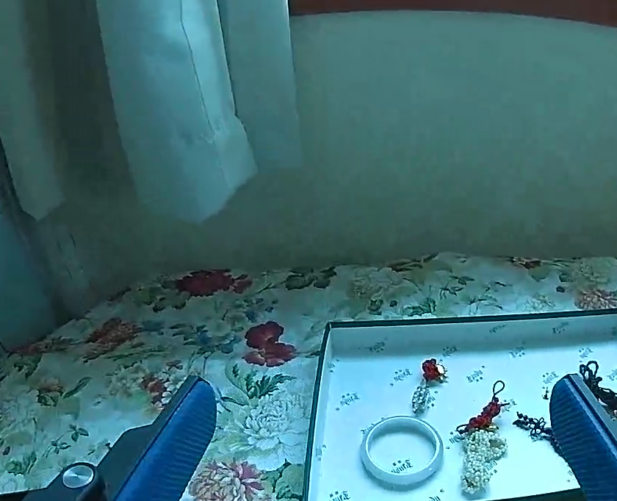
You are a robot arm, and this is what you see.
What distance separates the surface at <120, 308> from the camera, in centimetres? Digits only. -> 62.9
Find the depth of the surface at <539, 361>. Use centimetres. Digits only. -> 41.1
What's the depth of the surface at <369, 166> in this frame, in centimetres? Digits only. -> 63.1
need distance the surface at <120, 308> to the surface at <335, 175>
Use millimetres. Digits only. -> 371
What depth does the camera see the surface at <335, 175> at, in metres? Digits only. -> 0.642
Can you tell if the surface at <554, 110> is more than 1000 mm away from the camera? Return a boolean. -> false
